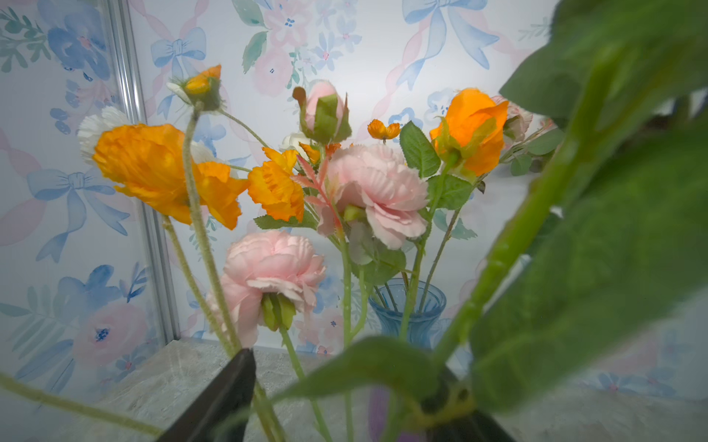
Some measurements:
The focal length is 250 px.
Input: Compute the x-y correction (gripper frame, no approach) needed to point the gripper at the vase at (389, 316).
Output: You'd move 6.8cm right and 14.5cm down.
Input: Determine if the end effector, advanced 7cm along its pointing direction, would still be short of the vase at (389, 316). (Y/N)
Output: Y
